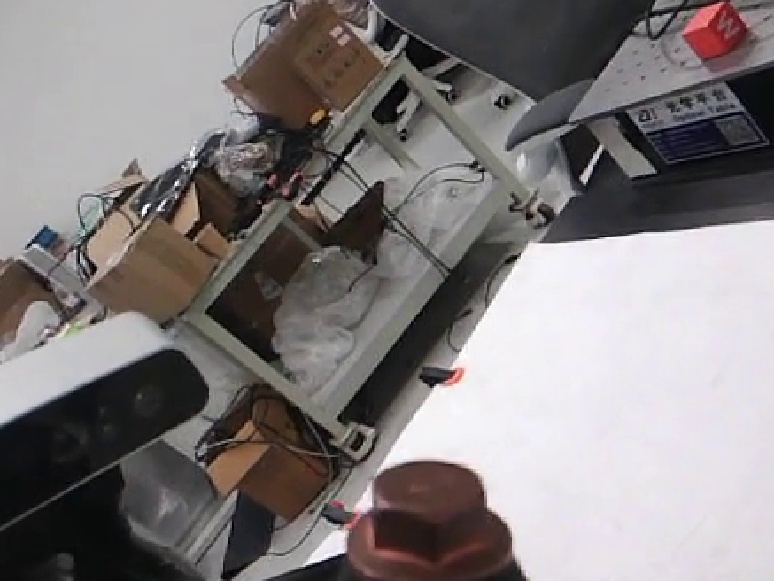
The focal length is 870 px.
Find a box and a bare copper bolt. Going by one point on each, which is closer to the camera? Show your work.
Box: at (277, 475), depth ~ 245.0 cm
Bare copper bolt: at (429, 532), depth ~ 10.0 cm
Depths: 10.0 < 245.0
Answer: bare copper bolt
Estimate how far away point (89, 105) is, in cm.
310.4
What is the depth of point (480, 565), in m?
0.10
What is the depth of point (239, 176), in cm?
217.8
